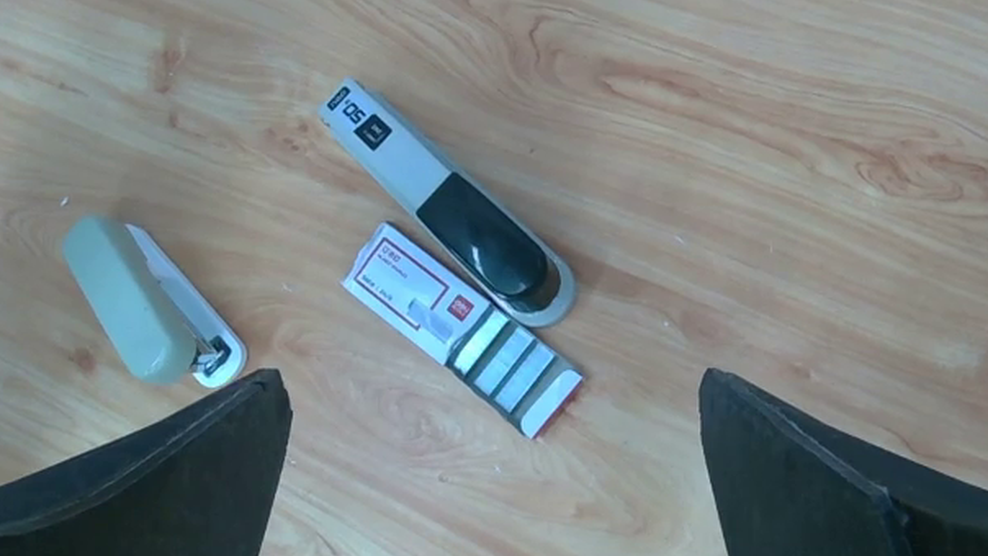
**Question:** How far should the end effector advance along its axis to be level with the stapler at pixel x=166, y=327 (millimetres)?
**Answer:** 113 millimetres.

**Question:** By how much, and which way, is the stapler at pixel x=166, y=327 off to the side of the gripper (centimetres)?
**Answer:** 14.3 centimetres left.

